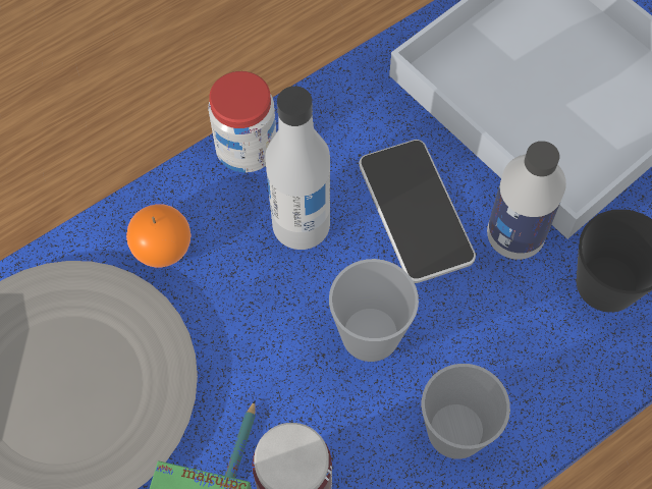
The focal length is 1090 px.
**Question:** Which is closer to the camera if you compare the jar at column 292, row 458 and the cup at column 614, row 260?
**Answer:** The jar

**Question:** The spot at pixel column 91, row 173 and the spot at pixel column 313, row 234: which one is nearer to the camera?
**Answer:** The spot at pixel column 313, row 234

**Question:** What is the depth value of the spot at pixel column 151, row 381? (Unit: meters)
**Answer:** 1.051 meters

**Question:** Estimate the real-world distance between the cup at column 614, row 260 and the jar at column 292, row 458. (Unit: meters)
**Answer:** 0.407 meters

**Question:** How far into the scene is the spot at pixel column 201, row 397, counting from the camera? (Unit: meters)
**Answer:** 1.051 meters

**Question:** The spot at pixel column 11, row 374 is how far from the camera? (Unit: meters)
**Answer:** 1.058 meters

